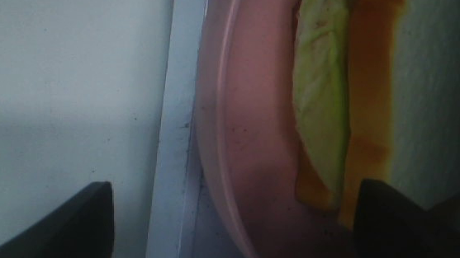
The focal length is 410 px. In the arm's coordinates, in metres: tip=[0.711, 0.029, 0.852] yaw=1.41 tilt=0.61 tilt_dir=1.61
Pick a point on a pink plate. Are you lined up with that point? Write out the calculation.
Pink plate: at (252, 129)
Going straight down, the gripper lands at: (108, 123)
Gap right in the picture ≈ 0.046 m
Gap up in the picture ≈ 0.003 m
Picture right, in the arm's axes = (cos(yaw), sin(yaw)) = (cos(1.41), sin(1.41)) = (0.160, 0.987)
Picture up, in the arm's axes = (-sin(yaw), cos(yaw)) = (-0.987, 0.160)
Move = gap right · picture right + gap up · picture up = 0.046 · (0.160, 0.987) + 0.003 · (-0.987, 0.160) = (0.004, 0.046) m
Goal = tip + move = (0.711, 0.029) + (0.004, 0.046) = (0.715, 0.075) m
Length of the move = √(0.004² + 0.046²) = 0.046 m
Lined up (within 0.02 m)? 0.046 ≥ 0.02, so no
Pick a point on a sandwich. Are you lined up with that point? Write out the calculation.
Sandwich: at (384, 71)
Going straight down, the gripper lands at: (108, 123)
Gap right in the picture ≈ 0.082 m
Gap up in the picture ≈ 0.033 m
Picture right, in the arm's axes = (cos(yaw), sin(yaw)) = (cos(1.41), sin(1.41)) = (0.160, 0.987)
Picture up, in the arm's axes = (-sin(yaw), cos(yaw)) = (-0.987, 0.160)
Move = gap right · picture right + gap up · picture up = 0.082 · (0.160, 0.987) + 0.033 · (-0.987, 0.160) = (-0.019, 0.086) m
Goal = tip + move = (0.711, 0.029) + (-0.019, 0.086) = (0.692, 0.115) m
Length of the move = √((-0.019)² + 0.086²) = 0.088 m
Lined up (within 0.02 m)? 0.088 ≥ 0.02, so no
